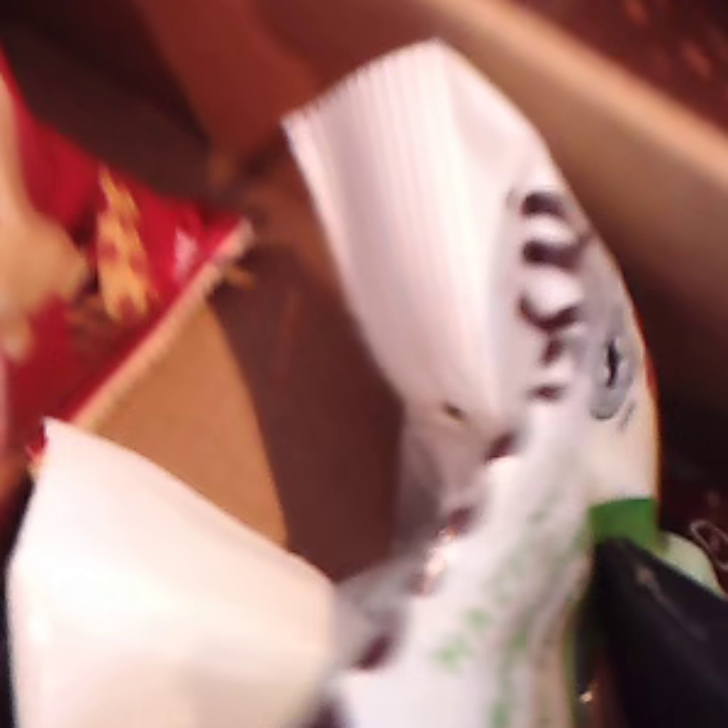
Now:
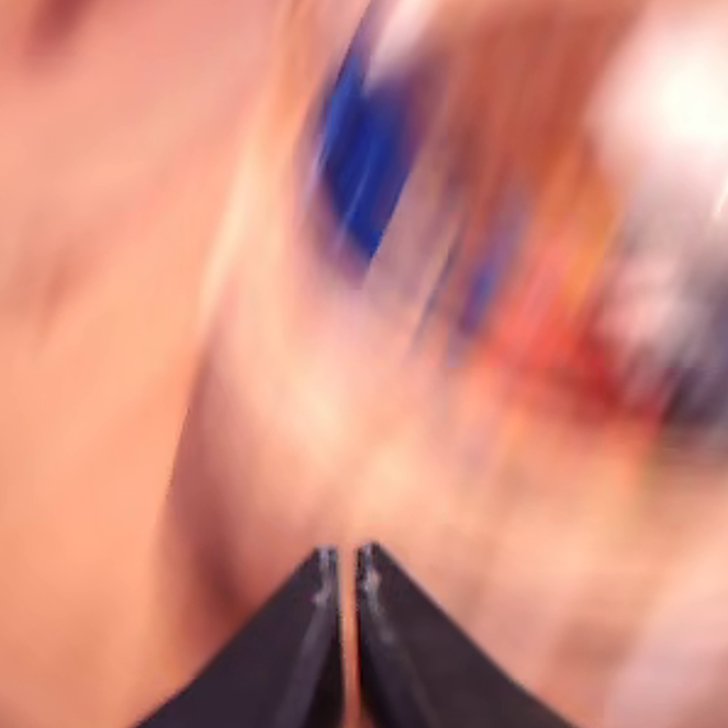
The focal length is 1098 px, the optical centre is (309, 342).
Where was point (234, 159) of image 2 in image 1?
out of view
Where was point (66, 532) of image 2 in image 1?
out of view
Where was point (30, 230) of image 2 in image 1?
out of view
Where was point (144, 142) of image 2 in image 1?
out of view
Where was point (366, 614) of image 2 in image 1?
on the gripper
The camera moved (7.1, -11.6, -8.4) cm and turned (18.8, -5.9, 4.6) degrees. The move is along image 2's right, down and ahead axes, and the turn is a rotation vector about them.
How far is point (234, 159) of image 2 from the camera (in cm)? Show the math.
Match in image 1: out of view, so can't triangulate
Estimated depth ≈ 43.8 cm
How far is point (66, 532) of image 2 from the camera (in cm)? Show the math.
Match in image 1: out of view, so can't triangulate
Estimated depth ≈ 33.7 cm
